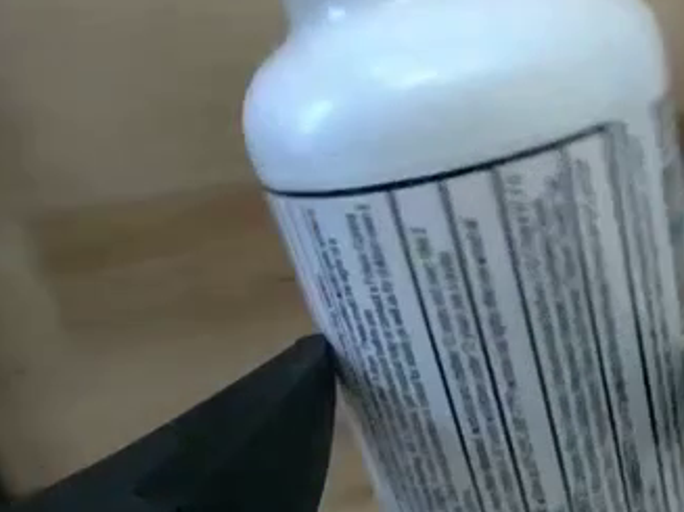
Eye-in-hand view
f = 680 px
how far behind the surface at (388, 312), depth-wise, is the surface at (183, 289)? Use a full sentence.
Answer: Taking the surface at (388, 312) as the reference, the surface at (183, 289) is farther away by 97 mm.
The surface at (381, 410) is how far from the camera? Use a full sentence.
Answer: Along the camera's viewing axis, the surface at (381, 410) is 99 mm out.
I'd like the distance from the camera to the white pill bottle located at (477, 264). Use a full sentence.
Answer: From the lens, the white pill bottle located at (477, 264) is about 82 mm away.
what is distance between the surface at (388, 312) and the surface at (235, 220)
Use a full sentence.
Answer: In the real scene, the surface at (388, 312) and the surface at (235, 220) are separated by 94 mm, point to point.
